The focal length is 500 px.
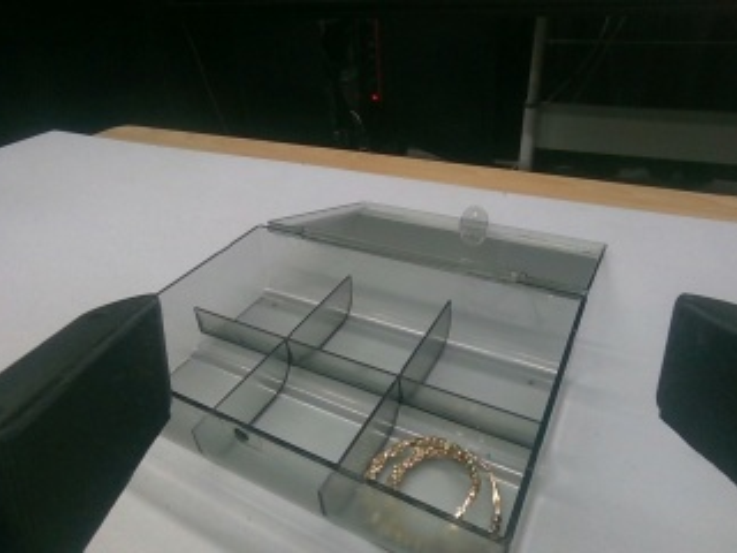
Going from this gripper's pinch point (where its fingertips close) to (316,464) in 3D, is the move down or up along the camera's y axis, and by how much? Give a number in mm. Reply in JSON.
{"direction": "down", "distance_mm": 53}

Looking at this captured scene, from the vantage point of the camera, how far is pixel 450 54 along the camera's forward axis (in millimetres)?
1888

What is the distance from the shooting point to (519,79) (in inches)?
72.80

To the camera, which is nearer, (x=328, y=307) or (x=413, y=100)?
(x=328, y=307)

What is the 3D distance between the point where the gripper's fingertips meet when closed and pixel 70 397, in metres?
0.068

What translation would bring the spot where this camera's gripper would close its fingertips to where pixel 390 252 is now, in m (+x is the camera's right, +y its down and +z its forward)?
(0.005, -0.019, 0.153)

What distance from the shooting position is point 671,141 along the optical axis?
1.651 m

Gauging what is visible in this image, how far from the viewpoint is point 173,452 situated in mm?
213

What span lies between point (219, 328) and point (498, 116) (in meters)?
1.879

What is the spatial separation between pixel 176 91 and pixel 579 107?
1305mm

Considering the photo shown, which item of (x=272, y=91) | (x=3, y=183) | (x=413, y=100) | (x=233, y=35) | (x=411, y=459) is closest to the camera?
(x=411, y=459)

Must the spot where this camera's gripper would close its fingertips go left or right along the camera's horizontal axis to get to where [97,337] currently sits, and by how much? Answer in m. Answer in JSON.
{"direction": "left", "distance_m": 0.044}

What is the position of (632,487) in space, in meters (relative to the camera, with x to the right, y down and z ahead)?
(0.101, 0.081, 0.193)

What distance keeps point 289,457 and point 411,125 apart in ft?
6.765

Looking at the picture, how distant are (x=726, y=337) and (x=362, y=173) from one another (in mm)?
424

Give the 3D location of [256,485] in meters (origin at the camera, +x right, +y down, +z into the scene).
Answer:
(-0.044, 0.082, 0.196)

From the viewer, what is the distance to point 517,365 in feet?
0.804

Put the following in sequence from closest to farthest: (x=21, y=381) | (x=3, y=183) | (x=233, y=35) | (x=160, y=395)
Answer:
(x=21, y=381) → (x=160, y=395) → (x=3, y=183) → (x=233, y=35)

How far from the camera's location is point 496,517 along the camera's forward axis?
17.9 cm

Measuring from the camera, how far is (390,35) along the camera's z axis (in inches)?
76.04

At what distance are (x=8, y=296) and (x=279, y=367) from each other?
22.1cm

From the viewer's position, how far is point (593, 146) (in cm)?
176.2

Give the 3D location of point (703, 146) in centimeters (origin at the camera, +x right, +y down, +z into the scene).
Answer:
(107.3, -41.7, 162.0)

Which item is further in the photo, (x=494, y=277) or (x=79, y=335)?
(x=494, y=277)

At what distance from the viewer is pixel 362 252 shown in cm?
27.3

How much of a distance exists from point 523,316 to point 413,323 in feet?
0.200

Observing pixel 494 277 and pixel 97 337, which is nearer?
pixel 97 337
